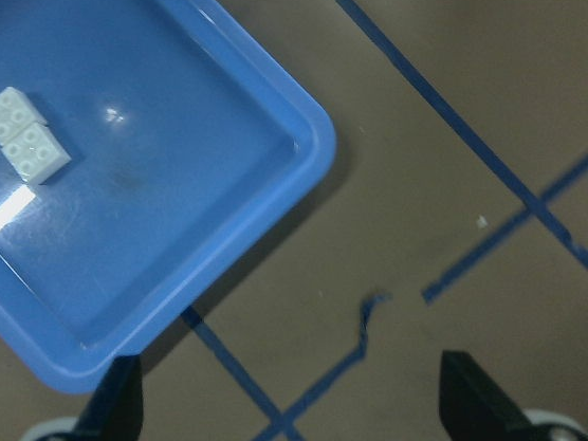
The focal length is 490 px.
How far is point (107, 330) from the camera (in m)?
0.358
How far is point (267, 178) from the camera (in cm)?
36.0
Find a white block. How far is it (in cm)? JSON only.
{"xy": [34, 152], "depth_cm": 35.2}
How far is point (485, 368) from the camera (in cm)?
34.1
